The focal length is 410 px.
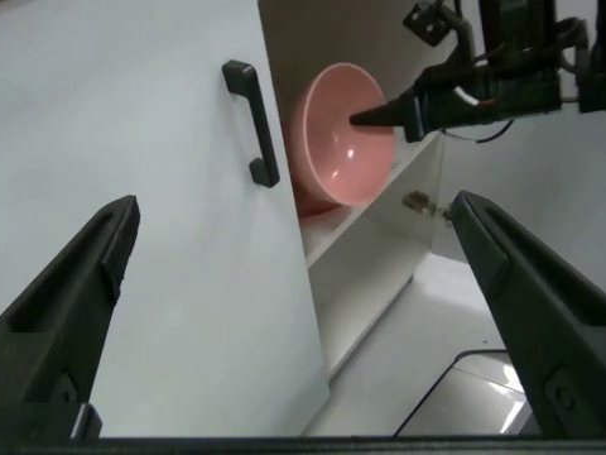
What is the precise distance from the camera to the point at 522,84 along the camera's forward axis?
378 millimetres

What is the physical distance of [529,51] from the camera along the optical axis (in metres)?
0.363

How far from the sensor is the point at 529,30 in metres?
0.358

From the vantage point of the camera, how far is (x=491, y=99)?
39.3 centimetres

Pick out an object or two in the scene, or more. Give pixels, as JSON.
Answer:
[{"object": "pink bowl", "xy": [342, 137]}]

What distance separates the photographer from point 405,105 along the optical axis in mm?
424
